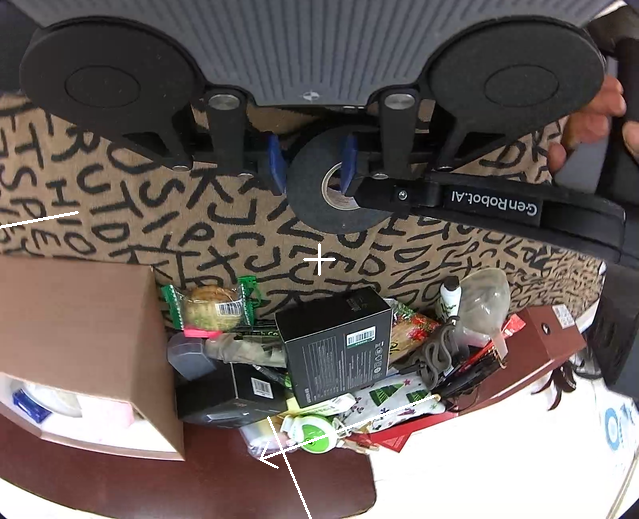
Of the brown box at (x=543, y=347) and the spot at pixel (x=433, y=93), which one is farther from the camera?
The brown box at (x=543, y=347)
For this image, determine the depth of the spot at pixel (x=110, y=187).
162 millimeters
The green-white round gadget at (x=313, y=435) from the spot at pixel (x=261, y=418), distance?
75 millimeters
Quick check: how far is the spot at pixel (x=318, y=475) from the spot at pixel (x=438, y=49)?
534 millimeters
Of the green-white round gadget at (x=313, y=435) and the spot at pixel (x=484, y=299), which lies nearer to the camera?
The spot at pixel (x=484, y=299)
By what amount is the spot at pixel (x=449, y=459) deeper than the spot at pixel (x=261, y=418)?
124 millimeters
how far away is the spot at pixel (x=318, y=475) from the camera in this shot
401 millimeters
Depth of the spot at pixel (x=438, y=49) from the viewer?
40 millimeters
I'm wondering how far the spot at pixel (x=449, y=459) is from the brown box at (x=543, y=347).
308 millimeters
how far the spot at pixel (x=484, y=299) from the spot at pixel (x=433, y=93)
320 millimeters
